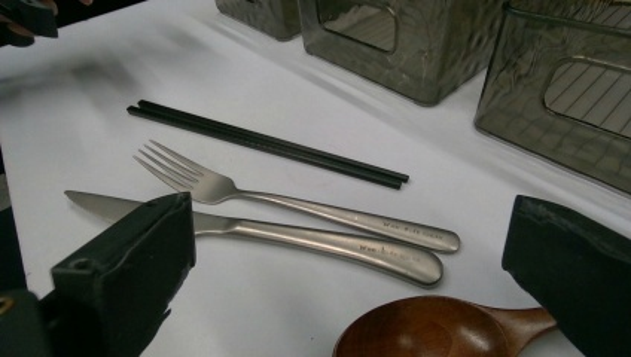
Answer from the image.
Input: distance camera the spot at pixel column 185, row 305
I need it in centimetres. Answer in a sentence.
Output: From the lens, the spot at pixel column 185, row 305 is about 15.6 centimetres away.
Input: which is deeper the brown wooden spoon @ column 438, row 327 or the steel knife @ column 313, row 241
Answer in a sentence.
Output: Of the brown wooden spoon @ column 438, row 327 and the steel knife @ column 313, row 241, the more remote from the camera is the steel knife.
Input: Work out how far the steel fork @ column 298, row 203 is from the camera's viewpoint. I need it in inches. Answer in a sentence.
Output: Along the camera's viewing axis, the steel fork @ column 298, row 203 is 7.3 inches out.
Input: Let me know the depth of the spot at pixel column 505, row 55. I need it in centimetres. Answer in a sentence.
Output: From the viewpoint of this photo, the spot at pixel column 505, row 55 is 17.2 centimetres away.
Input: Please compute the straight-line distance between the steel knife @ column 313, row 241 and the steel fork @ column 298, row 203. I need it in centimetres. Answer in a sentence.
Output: The actual distance between the steel knife @ column 313, row 241 and the steel fork @ column 298, row 203 is close to 2.9 centimetres.
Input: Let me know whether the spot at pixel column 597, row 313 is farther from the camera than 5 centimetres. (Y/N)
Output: Y
